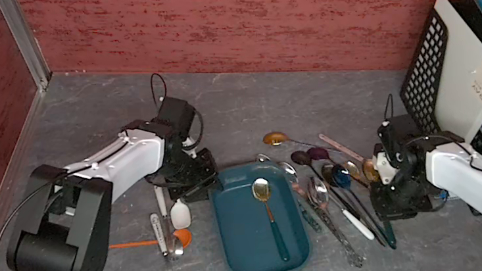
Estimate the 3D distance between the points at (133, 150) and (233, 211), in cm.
40.1
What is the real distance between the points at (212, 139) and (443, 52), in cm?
53.3
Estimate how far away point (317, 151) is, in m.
1.081
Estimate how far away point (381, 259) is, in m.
0.927
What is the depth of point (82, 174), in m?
0.553
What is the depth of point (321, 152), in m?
1.075
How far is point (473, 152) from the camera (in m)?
0.650
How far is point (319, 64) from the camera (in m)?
1.245
